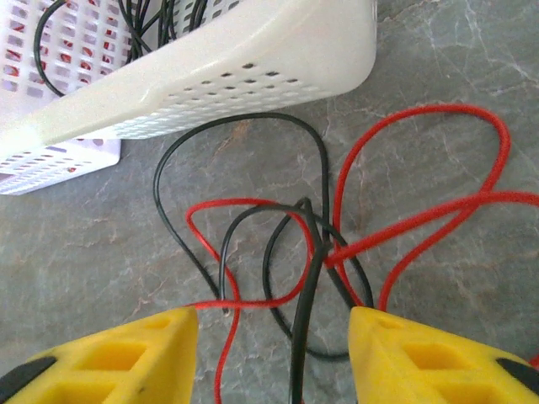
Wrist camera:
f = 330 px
Input: Ignoring left-right and up-down, how far ahead of the fingers along the tool axis is the white basket seen at (304, 63)?
A: 11 cm
B: 6 cm
Output: B: 6 cm
Input: Work out how much the end effector should move sideways and vertically to point at the white basket seen at (304, 63).
A: right 1 cm / up 6 cm
B: right 1 cm / down 6 cm
Output: A: right 1 cm / up 6 cm
